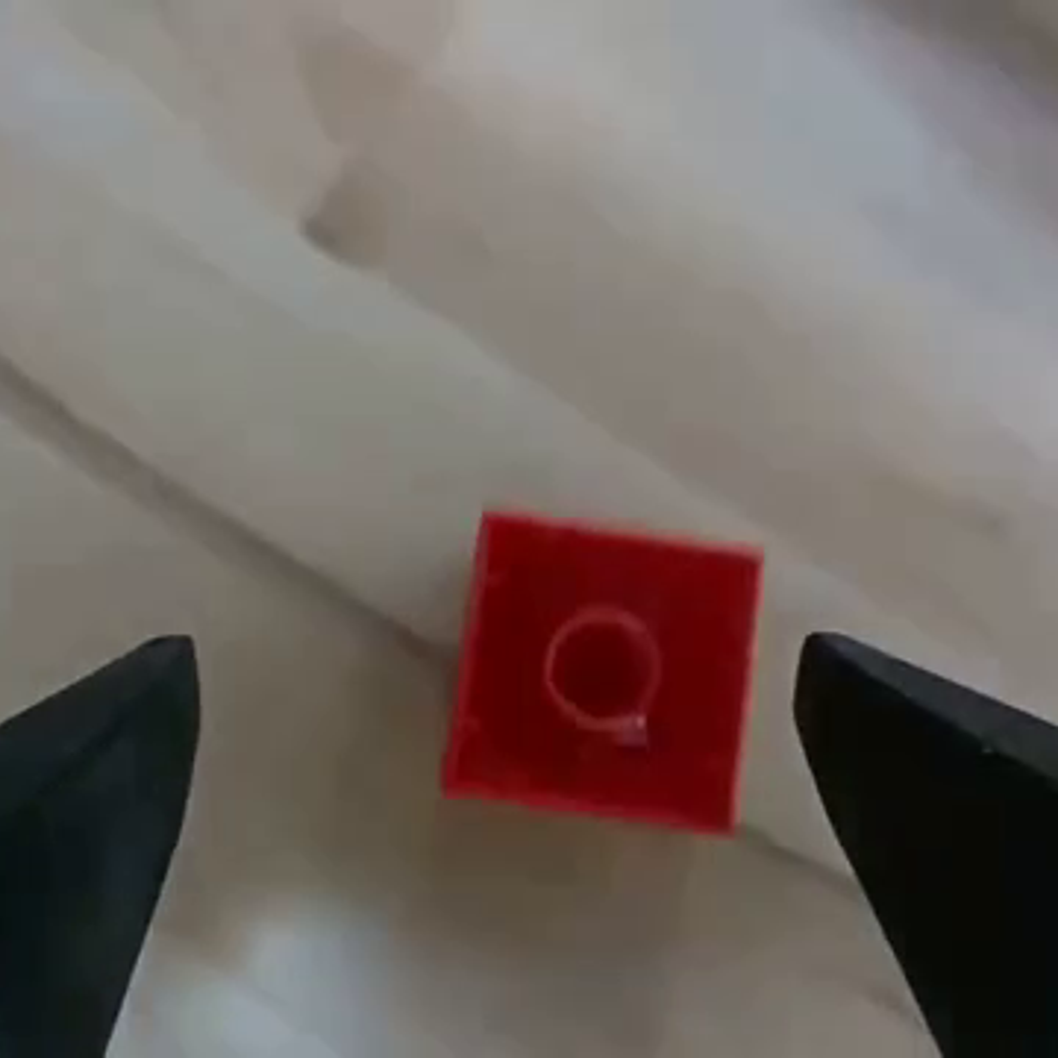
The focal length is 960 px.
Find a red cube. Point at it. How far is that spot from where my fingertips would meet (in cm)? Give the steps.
Where the fingertips would meet: at (521, 685), depth ≈ 10.9 cm
Red cube: at (606, 648), depth ≈ 11.2 cm
Forward = object depth − fingertip depth = 11.2 − 10.9 = 0.3 cm
Right of the fingertips ≈ 1.0 cm
Down from the fingertips ≈ -0.4 cm
Straight-line distance = √(forward² + right² + down²) = √(0.3² + 1.0² + (-0.4)²) = 1.1 cm
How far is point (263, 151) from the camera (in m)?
0.143
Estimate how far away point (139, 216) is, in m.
0.141
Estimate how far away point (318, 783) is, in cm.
13.2
